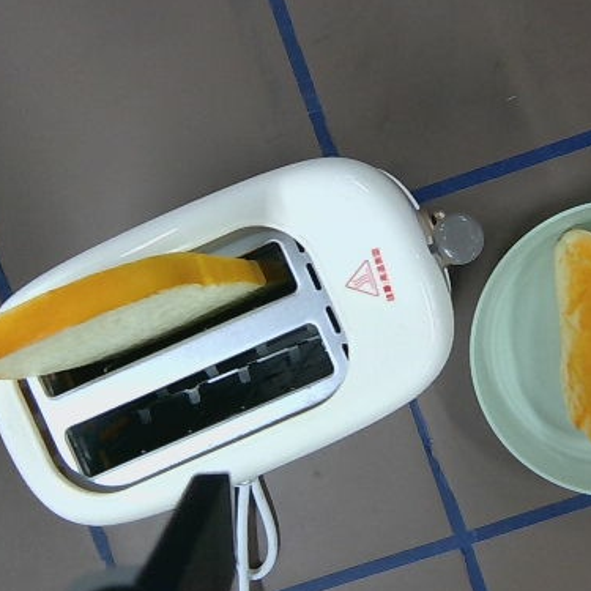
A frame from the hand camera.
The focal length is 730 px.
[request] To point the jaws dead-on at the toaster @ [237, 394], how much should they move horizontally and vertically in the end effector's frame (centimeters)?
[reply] Left by 9.1 cm, down by 5.7 cm
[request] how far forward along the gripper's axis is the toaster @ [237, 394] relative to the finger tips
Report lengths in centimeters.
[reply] 21.9 cm
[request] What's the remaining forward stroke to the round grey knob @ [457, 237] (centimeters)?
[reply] 19.3 cm
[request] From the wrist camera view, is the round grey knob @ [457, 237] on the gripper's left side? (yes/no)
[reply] No
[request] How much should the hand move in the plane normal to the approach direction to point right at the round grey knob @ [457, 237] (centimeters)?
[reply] Right by 2.2 cm, up by 2.9 cm
